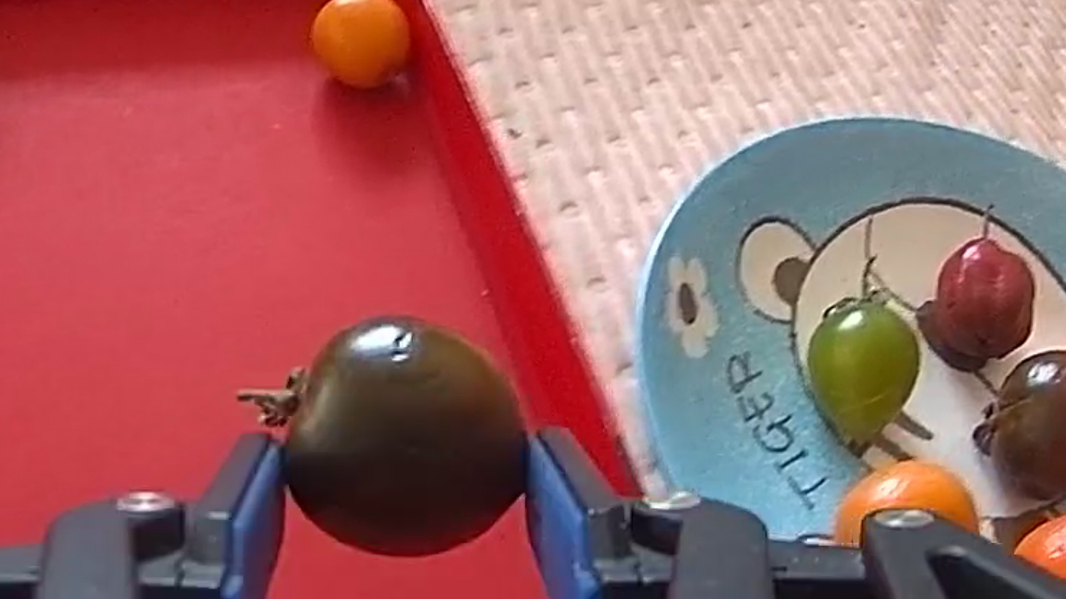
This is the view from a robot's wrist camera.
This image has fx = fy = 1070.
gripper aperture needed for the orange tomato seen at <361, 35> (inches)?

~1.2 in

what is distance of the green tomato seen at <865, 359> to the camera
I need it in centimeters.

~25.0 cm

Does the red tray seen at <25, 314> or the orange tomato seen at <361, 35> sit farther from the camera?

The orange tomato

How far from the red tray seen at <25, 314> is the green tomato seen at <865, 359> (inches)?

~8.6 in

